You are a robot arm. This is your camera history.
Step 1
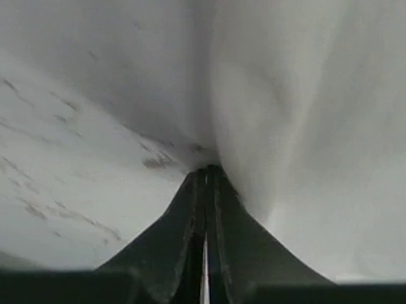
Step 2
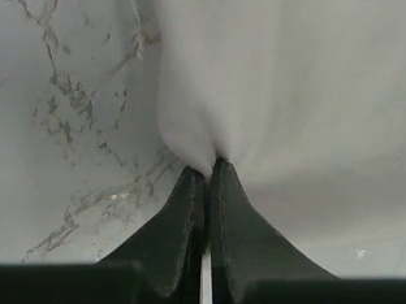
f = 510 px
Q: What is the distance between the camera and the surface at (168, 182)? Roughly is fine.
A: Around 6 inches.
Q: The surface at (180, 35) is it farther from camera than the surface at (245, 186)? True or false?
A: False.
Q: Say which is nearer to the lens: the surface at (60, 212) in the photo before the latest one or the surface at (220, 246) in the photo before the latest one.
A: The surface at (220, 246) in the photo before the latest one.
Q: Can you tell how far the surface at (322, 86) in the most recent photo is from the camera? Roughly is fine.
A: Around 6 inches.
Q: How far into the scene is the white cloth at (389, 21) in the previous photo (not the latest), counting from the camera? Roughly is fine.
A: Around 3 inches.
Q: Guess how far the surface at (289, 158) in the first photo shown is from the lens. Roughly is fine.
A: Around 5 inches.
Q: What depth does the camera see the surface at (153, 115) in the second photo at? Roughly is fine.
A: Around 5 inches.
